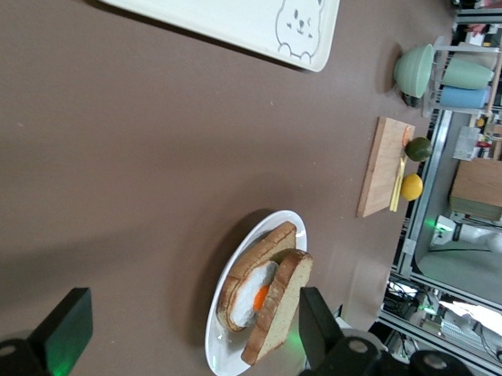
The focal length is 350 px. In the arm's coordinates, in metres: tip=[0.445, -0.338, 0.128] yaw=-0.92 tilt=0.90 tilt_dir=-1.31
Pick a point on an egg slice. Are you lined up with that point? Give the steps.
Egg slice: at (253, 290)
Where the gripper would land, going straight down: (59, 206)
Gap right in the picture ≈ 0.190 m
Gap up in the picture ≈ -0.189 m
Picture right, in the arm's axes = (cos(yaw), sin(yaw)) = (cos(-0.92), sin(-0.92)) = (0.606, -0.796)
Picture up, in the arm's axes = (-sin(yaw), cos(yaw)) = (0.796, 0.606)
Move = gap right × picture right + gap up × picture up = 0.190 × (0.606, -0.796) + (-0.189) × (0.796, 0.606) = (-0.035, -0.266) m
New position = tip + move = (0.445, -0.338) + (-0.035, -0.266) = (0.410, -0.604) m
Distance to move = √((-0.035)² + (-0.266)²) = 0.268 m
Lined up (within 0.02 m)? 0.268 ≥ 0.02, so no
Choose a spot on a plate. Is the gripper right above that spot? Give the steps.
Plate: at (225, 344)
Where the gripper would land, going straight down: (59, 206)
Gap right in the picture ≈ 0.157 m
Gap up in the picture ≈ -0.267 m
Picture right, in the arm's axes = (cos(yaw), sin(yaw)) = (cos(-0.92), sin(-0.92)) = (0.606, -0.796)
Picture up, in the arm's axes = (-sin(yaw), cos(yaw)) = (0.796, 0.606)
Move = gap right × picture right + gap up × picture up = 0.157 × (0.606, -0.796) + (-0.267) × (0.796, 0.606) = (-0.117, -0.287) m
New position = tip + move = (0.445, -0.338) + (-0.117, -0.287) = (0.328, -0.625) m
Distance to move = √((-0.117)² + (-0.287)²) = 0.310 m
Lined up (within 0.02 m)? 0.310 ≥ 0.02, so no
